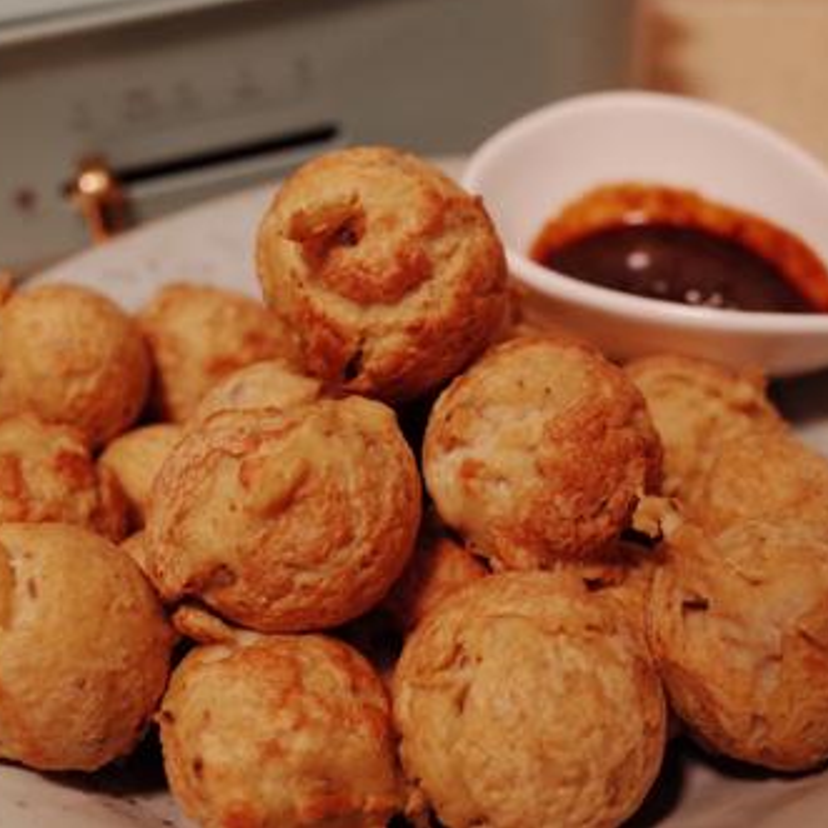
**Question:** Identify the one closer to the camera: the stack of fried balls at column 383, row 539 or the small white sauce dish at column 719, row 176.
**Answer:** the stack of fried balls

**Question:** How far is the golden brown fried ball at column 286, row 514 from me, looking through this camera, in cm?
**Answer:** 25.9 cm

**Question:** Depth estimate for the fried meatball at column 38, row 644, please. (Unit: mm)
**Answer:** 253 mm

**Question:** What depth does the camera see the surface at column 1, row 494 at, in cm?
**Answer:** 27.9 cm

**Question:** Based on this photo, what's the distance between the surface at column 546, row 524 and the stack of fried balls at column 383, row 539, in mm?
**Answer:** 27 mm

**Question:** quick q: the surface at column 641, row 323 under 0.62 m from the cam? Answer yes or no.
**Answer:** yes

